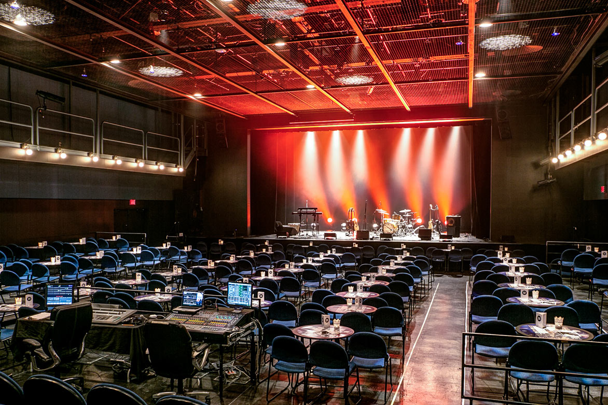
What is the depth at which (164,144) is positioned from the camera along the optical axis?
19.3 meters

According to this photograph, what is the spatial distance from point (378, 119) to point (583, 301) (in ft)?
37.8

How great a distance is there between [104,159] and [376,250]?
9476mm

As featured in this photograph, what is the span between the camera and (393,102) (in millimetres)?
15724

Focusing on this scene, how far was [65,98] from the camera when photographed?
15033mm

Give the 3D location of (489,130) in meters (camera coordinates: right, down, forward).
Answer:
(6.89, -2.64, 17.41)

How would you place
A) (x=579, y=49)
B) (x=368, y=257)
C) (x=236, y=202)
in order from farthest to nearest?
(x=236, y=202) → (x=368, y=257) → (x=579, y=49)

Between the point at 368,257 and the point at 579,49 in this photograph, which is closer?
the point at 579,49

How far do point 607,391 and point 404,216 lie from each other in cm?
1439

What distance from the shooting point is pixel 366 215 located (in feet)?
69.0

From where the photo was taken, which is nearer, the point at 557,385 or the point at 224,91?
the point at 557,385

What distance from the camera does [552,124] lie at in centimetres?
1586

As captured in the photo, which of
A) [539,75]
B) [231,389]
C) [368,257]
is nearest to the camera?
[231,389]

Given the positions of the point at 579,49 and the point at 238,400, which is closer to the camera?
the point at 238,400

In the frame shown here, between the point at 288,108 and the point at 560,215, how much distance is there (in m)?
10.2

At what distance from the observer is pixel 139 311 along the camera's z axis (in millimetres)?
6368

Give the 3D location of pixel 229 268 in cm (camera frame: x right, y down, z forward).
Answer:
(-193, 172, 1188)

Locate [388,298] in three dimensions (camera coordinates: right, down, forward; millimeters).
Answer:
(1400, 1599, 7607)

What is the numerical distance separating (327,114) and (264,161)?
12.3 ft

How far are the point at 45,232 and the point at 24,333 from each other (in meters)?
11.6

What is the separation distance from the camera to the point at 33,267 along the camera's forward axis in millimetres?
10717

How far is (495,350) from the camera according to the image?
19.5 feet

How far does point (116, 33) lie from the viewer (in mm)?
8864
